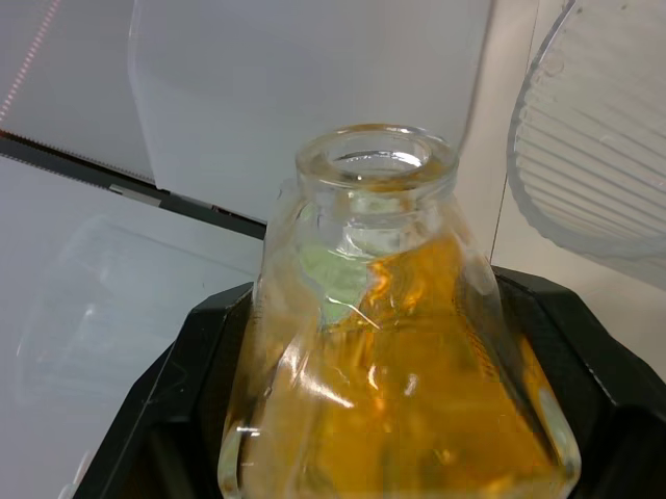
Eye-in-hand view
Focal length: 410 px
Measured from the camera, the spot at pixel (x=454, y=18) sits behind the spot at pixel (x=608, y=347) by 25 centimetres.
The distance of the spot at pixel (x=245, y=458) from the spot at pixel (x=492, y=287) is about 5 centimetres.
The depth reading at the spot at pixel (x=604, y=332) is 6 centimetres.
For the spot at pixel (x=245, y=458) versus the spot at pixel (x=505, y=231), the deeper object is the spot at pixel (x=505, y=231).
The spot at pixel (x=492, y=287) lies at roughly 8 centimetres from the camera.
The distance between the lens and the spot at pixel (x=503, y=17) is 33 centimetres.
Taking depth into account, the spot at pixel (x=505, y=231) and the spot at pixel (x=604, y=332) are 18 centimetres apart.
